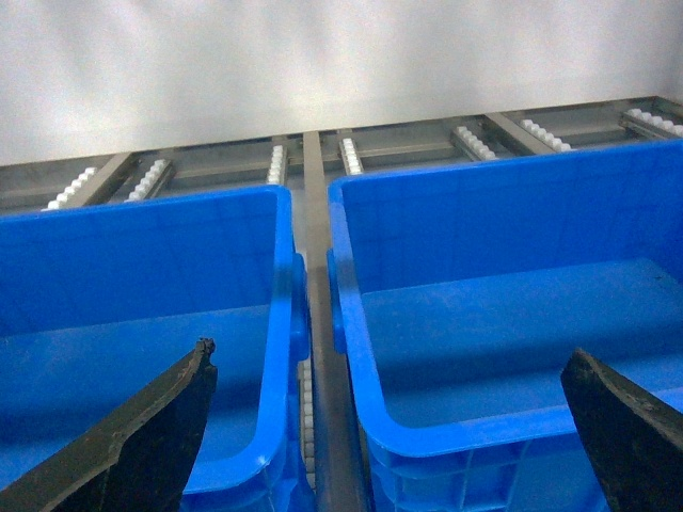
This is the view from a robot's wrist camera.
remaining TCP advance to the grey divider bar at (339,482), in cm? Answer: About 13.6cm
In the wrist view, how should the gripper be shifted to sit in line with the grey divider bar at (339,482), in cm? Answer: Left by 2.1cm; down by 25.7cm
